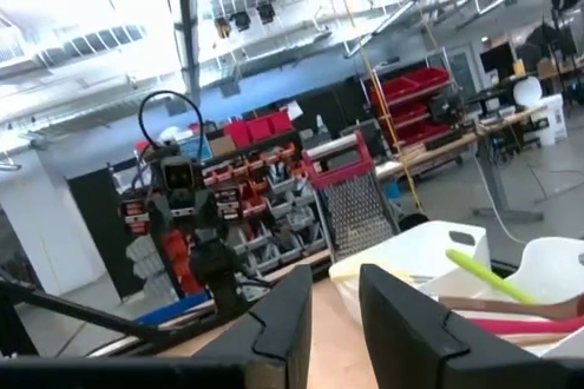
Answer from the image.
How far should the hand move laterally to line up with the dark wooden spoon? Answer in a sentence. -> The left/right gap between the gripper fingers and the dark wooden spoon measures 23.2 cm to the right.
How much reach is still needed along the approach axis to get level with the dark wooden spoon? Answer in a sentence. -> The dark wooden spoon lies ahead of the gripper tips, along the gripper axis, by 19.2 cm.
